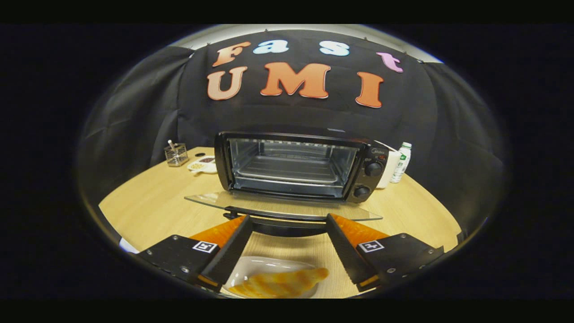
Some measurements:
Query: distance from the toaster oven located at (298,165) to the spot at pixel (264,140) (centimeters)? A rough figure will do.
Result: 16 cm
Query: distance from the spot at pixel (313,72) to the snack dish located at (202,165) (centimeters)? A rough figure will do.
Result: 73 cm
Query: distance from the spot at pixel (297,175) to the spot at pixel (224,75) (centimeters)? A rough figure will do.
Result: 86 cm
